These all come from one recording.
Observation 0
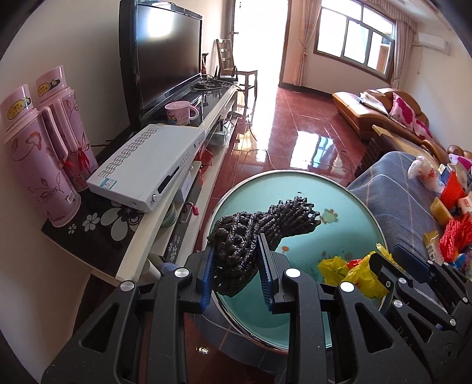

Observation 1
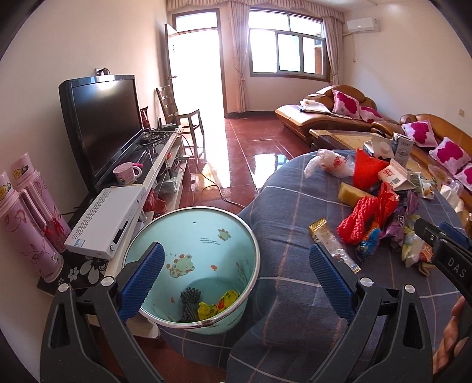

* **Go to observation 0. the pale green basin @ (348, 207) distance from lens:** 0.22 meters
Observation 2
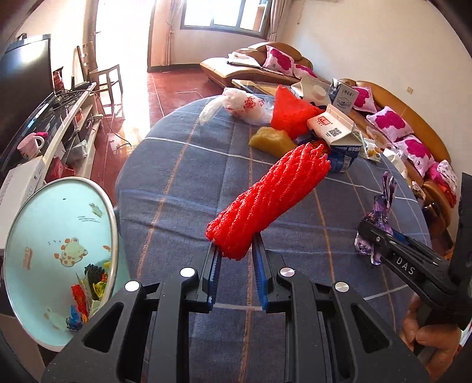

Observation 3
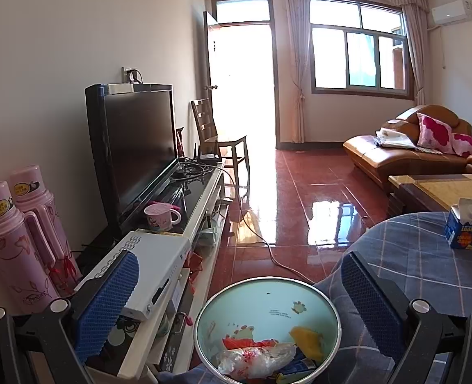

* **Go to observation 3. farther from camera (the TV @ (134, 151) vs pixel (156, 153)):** Pixel (156, 153)
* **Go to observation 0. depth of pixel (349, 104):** 1.70 meters
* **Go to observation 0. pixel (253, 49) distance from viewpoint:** 2.47 meters
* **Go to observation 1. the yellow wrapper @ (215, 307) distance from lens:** 0.35 meters
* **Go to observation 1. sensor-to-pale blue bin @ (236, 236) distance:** 0.32 meters
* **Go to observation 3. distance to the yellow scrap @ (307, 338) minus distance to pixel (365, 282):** 0.28 meters
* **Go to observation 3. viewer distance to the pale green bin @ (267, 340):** 0.40 meters
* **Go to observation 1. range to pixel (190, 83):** 2.94 meters
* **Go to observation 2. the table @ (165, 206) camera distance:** 0.16 meters
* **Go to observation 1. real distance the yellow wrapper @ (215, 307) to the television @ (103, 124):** 0.88 meters
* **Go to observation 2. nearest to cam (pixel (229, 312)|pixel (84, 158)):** Pixel (229, 312)
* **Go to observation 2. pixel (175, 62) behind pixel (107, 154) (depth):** 1.50 meters
